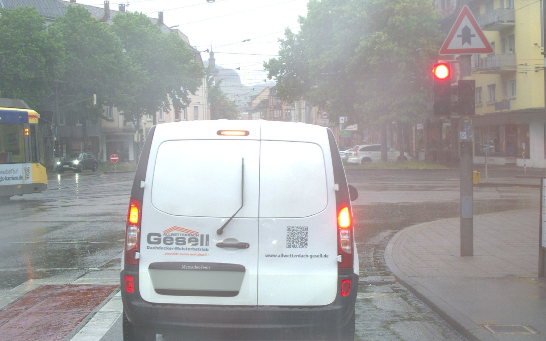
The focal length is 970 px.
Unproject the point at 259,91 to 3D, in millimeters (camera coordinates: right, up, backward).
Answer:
(-81, 525, -6850)

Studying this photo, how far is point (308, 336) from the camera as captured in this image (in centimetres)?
696

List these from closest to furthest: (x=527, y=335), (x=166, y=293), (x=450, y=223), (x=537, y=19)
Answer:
(x=166, y=293)
(x=527, y=335)
(x=537, y=19)
(x=450, y=223)

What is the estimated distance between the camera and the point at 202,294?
6858mm

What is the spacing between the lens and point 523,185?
38.7 feet

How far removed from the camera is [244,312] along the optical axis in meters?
6.85

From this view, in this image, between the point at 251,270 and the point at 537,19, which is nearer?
the point at 251,270

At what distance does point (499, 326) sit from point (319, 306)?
2.25 m

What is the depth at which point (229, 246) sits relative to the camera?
22.5ft

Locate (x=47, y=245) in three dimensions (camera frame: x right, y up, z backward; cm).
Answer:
(-155, -54, -676)

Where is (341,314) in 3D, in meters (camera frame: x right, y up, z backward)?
(0.48, -1.01, -6.75)

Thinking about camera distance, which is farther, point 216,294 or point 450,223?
point 450,223

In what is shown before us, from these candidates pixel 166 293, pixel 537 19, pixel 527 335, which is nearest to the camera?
pixel 166 293

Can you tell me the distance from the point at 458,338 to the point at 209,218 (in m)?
2.72

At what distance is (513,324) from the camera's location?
8.66 meters

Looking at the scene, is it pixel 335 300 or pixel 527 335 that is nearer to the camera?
pixel 335 300

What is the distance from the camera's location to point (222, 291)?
270 inches

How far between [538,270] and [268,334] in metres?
7.81

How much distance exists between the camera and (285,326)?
22.4ft

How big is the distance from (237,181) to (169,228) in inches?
23.2

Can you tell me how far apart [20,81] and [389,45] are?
109ft

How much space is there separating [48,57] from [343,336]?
247ft

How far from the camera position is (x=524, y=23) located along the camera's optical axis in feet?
38.4
